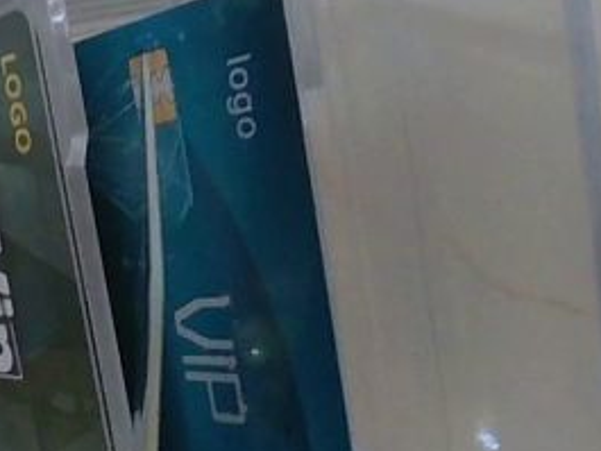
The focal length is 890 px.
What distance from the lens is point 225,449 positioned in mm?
138

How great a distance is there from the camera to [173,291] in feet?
0.452

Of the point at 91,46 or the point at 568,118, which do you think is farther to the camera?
the point at 568,118

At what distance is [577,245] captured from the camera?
0.186 m

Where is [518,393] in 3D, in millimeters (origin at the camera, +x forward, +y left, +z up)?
(187, -43, -34)

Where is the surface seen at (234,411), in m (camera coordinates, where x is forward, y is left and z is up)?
(0.135, 0.010, -0.028)

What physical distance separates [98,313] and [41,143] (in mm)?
27

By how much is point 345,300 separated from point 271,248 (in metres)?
0.057

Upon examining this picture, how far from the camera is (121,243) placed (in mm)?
139

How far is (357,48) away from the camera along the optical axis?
7.01 inches

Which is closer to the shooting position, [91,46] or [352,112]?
[91,46]

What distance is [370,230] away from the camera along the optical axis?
181mm

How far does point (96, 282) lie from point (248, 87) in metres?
0.037

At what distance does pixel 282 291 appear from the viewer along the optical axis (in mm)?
127

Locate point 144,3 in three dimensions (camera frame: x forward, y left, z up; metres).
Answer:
(0.134, 0.024, 0.033)

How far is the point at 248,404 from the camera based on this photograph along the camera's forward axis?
0.134 m

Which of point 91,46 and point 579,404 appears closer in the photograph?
point 91,46

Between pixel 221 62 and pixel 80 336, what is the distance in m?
0.046

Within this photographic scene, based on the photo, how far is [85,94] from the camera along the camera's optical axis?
14.0cm

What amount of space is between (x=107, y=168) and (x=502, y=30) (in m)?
0.085
